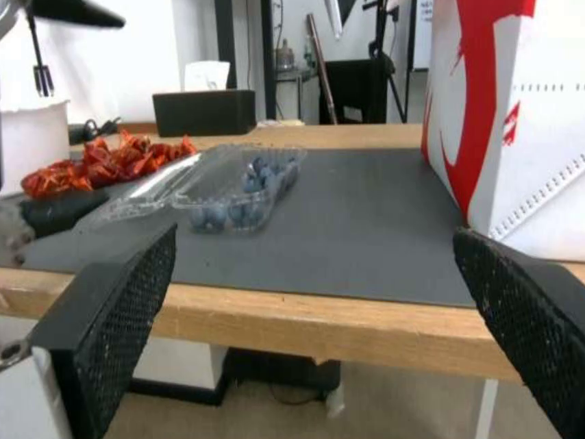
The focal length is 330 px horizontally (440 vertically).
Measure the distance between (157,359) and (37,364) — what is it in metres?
1.292

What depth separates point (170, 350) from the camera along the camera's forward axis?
3.928 feet

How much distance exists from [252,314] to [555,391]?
0.170 m

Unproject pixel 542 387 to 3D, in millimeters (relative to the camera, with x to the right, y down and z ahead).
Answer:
(59, 30, 79)

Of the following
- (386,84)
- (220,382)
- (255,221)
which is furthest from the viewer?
(386,84)

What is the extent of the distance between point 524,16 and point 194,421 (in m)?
1.214

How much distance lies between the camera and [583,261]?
0.251 metres

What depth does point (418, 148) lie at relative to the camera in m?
0.580

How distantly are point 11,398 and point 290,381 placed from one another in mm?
1234

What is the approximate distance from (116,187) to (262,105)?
1.069 metres

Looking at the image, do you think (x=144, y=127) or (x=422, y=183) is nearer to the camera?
(x=422, y=183)

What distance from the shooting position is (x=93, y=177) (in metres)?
0.457

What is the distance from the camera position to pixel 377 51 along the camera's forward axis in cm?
193.1

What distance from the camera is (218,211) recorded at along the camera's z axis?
324 millimetres

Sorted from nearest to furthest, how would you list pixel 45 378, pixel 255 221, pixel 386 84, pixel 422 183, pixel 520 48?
1. pixel 45 378
2. pixel 520 48
3. pixel 255 221
4. pixel 422 183
5. pixel 386 84

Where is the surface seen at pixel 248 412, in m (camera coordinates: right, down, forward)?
(-0.156, 0.511, 1.158)

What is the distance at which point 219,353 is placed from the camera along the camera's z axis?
1.239 m

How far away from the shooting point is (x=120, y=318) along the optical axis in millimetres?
83

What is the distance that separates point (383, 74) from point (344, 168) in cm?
175.7

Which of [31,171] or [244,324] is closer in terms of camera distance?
[244,324]

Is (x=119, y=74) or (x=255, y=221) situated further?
(x=119, y=74)

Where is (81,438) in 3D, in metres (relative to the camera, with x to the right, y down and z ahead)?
(-0.048, 0.037, 0.073)

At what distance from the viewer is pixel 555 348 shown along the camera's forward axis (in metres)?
0.075
